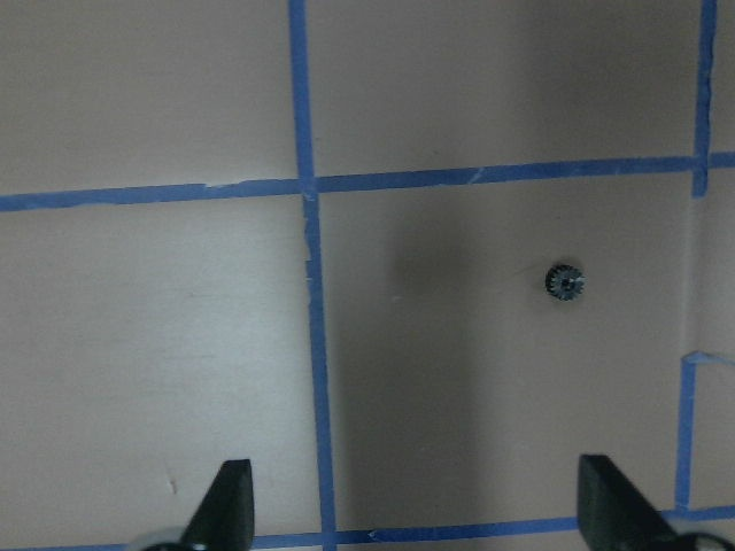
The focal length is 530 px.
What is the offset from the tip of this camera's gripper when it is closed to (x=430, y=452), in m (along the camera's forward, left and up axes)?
(0.198, -0.028, -0.060)

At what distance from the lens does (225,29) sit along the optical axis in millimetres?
316

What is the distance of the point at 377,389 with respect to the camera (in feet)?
1.152

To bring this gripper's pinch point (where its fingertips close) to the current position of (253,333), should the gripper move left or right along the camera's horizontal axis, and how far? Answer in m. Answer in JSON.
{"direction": "left", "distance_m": 0.088}

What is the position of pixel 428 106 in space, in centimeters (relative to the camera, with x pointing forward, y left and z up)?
(32.3, -3.5, 10.4)

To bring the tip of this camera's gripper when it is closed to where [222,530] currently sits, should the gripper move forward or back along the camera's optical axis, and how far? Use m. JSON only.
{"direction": "back", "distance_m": 0.043}

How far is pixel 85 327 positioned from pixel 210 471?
126mm

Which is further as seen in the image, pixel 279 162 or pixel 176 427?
pixel 176 427

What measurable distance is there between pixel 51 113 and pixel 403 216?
224 mm

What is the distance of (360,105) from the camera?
323mm

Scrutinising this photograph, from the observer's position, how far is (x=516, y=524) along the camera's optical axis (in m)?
0.366

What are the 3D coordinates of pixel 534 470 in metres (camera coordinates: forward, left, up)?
(0.360, -0.111, -0.130)

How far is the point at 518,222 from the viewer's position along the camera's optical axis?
33.4 cm

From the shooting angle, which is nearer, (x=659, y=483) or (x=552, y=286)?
(x=552, y=286)

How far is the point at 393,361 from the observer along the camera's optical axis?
0.348m

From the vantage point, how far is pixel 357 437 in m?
0.356

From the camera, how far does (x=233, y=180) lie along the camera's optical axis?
0.329 metres

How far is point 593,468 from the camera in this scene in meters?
0.135

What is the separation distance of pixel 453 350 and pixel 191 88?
230mm

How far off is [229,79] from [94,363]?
20.1 centimetres

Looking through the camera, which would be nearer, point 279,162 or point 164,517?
point 279,162

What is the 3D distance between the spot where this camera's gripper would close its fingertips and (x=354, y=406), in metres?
0.196

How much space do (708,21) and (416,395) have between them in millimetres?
290

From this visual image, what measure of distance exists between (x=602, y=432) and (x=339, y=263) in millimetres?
209

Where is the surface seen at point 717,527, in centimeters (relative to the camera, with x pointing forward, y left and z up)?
(36.8, -24.1, -17.4)
